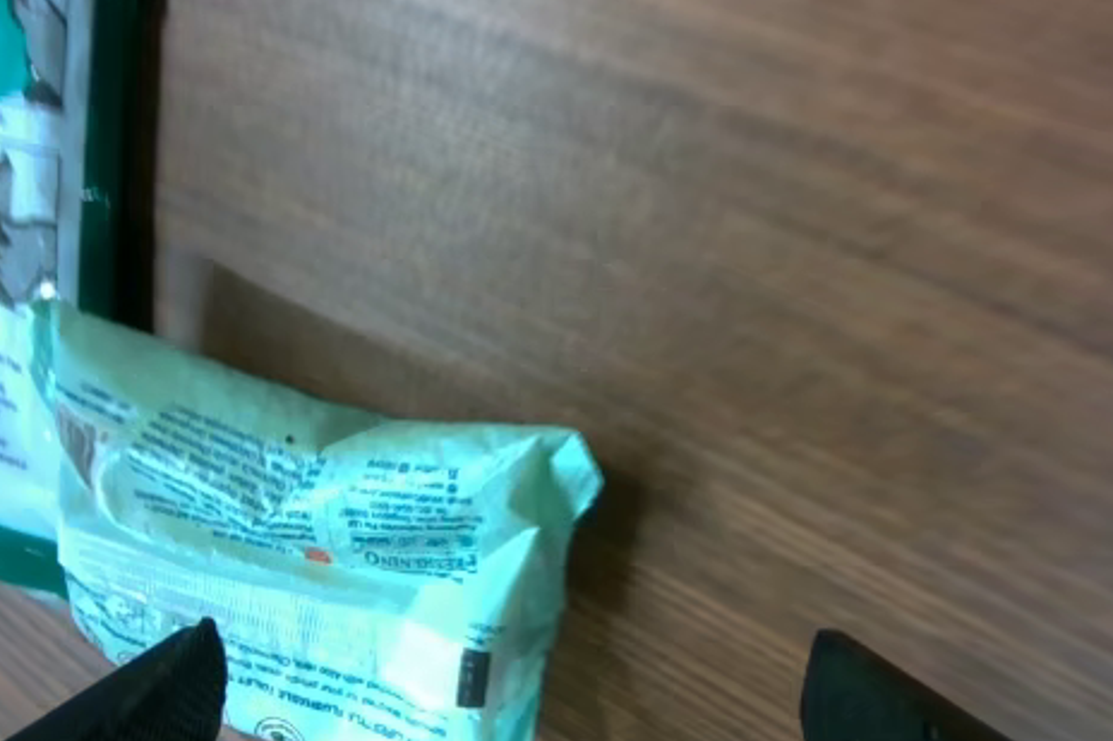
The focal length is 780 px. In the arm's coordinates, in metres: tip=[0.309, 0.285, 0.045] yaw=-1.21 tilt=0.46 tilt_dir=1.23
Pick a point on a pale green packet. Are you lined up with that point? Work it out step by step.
Pale green packet: pixel (298, 516)
Going straight down, the gripper lands at: (619, 529)
Offset right in the picture ≈ -0.049 m
Offset up in the picture ≈ 0.005 m
Picture right, in the arm's axes = (cos(yaw), sin(yaw)) = (cos(-1.21), sin(-1.21)) = (0.353, -0.936)
Picture up, in the arm's axes = (-sin(yaw), cos(yaw)) = (0.936, 0.353)
Move = offset right × picture right + offset up × picture up = -0.049 × (0.353, -0.936) + 0.005 × (0.936, 0.353) = (-0.013, 0.048) m
Goal = tip + move = (0.309, 0.285) + (-0.013, 0.048) = (0.296, 0.333) m
Distance to move = √((-0.013)² + 0.048²) = 0.050 m
Lined up (within 0.02 m)? 0.050 ≥ 0.02, so no
